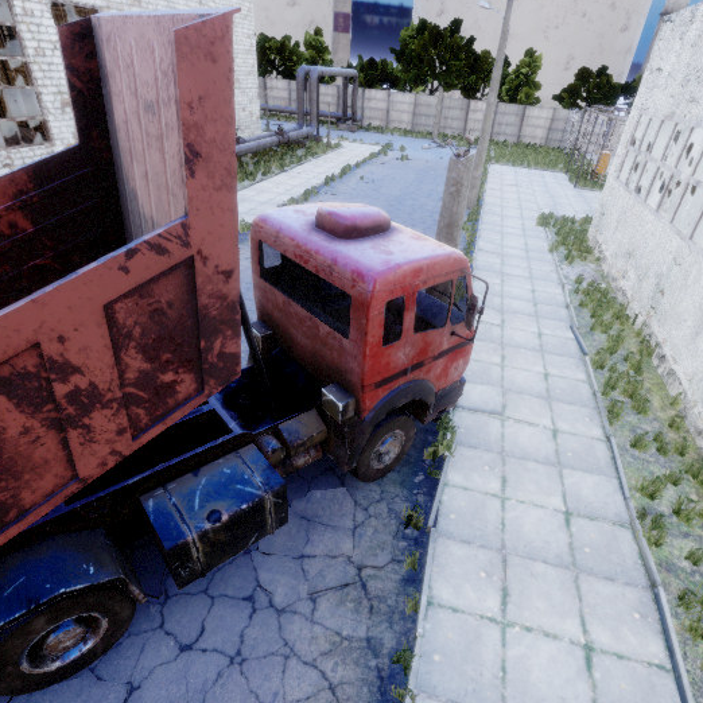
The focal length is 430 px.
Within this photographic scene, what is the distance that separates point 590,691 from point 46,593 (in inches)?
226

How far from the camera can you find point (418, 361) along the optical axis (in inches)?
235

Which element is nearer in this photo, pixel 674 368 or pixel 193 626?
pixel 193 626

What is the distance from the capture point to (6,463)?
3.14 meters

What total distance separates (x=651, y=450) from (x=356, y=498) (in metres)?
5.80

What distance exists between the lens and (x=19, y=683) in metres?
4.31

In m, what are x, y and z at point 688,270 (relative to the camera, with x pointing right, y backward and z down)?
(7.99, -9.68, -1.92)

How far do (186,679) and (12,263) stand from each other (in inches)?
197

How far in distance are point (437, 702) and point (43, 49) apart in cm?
2516

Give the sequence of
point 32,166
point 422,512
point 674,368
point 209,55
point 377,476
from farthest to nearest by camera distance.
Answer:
point 674,368 → point 377,476 → point 422,512 → point 32,166 → point 209,55

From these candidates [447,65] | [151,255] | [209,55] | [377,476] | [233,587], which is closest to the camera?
[209,55]

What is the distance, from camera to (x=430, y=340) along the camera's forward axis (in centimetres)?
593

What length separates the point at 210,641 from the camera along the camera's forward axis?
5.06m

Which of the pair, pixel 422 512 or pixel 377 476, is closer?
pixel 422 512

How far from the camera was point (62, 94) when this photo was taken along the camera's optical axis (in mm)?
19708

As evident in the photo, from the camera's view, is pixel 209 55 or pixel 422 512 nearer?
pixel 209 55

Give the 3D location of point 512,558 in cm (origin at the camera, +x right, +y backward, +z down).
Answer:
(231, -595, 295)

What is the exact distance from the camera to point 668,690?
15.3 ft

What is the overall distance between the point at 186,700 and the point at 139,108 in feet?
19.5

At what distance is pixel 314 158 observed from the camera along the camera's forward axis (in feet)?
101

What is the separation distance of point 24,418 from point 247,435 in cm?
277

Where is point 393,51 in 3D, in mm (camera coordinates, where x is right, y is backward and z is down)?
(4640, -45778, -31581)

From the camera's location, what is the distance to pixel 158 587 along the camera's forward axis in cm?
549
